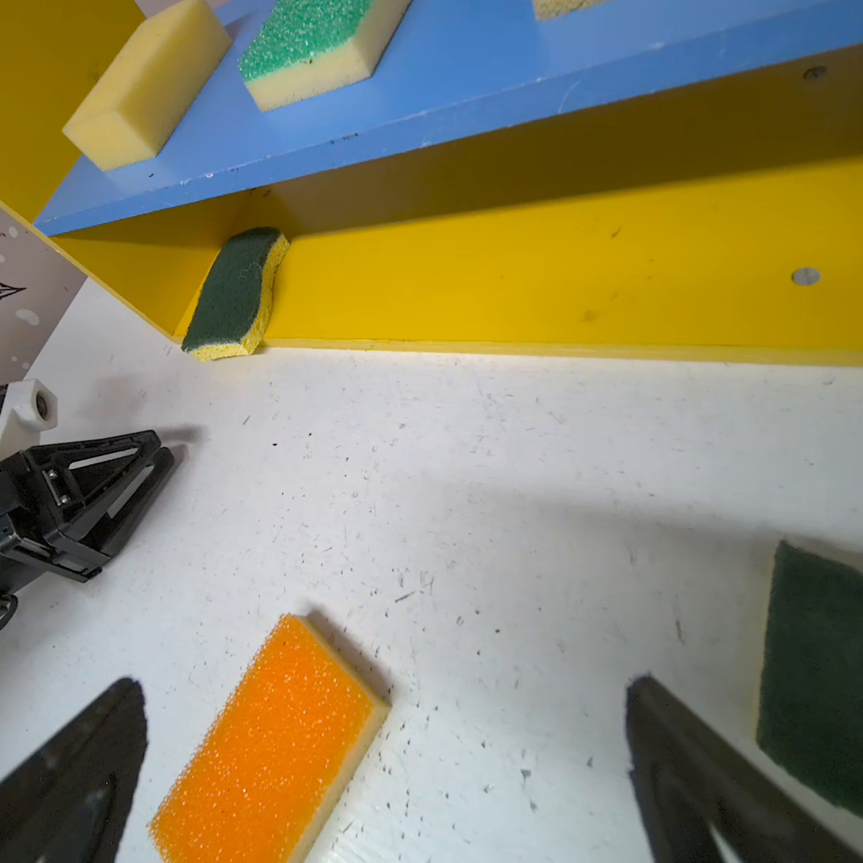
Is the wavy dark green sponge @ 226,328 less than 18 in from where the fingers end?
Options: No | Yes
Yes
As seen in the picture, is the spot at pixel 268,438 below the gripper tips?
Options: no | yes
no
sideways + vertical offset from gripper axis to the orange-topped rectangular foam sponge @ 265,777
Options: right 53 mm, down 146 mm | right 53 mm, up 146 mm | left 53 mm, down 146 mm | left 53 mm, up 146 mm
left 53 mm, down 146 mm
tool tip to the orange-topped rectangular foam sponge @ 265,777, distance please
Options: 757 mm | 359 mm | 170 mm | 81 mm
170 mm
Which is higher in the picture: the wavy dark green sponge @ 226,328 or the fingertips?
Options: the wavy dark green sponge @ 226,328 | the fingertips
the wavy dark green sponge @ 226,328
